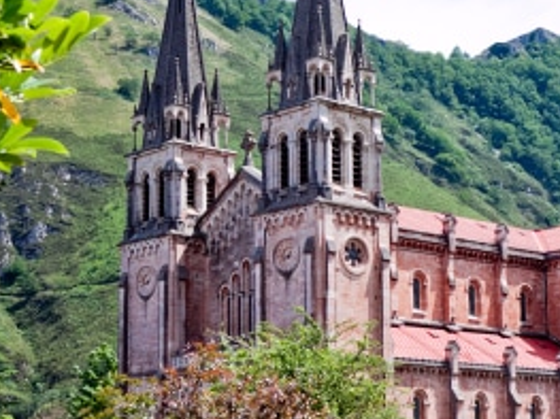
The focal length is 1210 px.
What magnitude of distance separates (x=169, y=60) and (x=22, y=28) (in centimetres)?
5404

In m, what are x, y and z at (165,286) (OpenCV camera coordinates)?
(-5.16, 3.46, 54.56)

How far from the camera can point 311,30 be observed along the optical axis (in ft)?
163

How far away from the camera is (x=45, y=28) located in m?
3.50

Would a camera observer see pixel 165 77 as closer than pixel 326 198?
No

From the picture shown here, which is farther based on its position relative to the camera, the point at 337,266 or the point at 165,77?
the point at 165,77

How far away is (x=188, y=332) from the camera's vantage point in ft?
179

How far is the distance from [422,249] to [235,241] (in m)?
8.56

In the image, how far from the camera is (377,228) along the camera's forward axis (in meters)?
49.2

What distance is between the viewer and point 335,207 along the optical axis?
4776 cm

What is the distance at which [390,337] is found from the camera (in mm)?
47738

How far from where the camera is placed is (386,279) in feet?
159

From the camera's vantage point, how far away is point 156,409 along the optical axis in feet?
91.9

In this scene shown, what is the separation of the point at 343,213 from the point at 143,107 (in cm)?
1379

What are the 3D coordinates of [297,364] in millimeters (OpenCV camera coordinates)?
(488, 4400, 34181)

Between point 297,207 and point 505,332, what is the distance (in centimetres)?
1435

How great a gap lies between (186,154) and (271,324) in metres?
12.5

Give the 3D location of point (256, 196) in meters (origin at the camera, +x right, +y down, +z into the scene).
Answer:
(-0.98, -0.53, 51.50)

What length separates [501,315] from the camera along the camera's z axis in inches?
2236

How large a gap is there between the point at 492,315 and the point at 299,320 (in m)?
15.5
